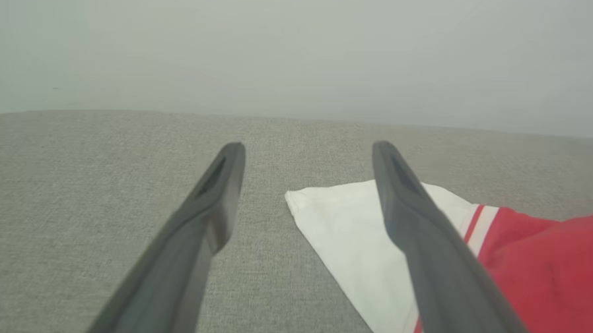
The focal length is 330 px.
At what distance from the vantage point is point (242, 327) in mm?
188

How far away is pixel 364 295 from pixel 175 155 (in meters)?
0.212

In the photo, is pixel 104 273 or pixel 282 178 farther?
pixel 282 178

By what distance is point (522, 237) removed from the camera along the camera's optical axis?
0.209 meters

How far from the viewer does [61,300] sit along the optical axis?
198 mm

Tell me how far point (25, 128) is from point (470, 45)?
0.627m

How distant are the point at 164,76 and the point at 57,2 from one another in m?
0.184

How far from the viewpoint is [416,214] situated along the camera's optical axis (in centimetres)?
7.6

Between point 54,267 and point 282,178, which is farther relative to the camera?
point 282,178

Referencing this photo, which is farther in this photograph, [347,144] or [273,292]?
[347,144]

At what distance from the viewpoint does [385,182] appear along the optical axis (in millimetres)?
89

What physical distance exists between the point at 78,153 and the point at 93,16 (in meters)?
0.301

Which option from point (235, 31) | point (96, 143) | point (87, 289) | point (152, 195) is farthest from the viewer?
point (235, 31)

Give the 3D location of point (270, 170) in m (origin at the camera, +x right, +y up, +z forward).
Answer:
(-0.024, -0.003, 0.299)

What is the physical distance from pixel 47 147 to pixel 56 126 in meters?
0.046

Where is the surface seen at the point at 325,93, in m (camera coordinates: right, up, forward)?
(0.050, 0.132, 0.566)

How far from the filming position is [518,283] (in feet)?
0.576

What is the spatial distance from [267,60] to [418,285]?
0.507 meters

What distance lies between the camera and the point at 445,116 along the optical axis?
0.596m

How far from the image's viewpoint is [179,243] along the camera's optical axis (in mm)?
71

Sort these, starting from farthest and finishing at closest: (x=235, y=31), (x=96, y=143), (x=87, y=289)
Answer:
(x=235, y=31), (x=96, y=143), (x=87, y=289)

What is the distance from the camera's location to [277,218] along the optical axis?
0.819ft

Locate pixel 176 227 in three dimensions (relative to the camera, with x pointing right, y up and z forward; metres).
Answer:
(-0.026, -0.013, 0.074)
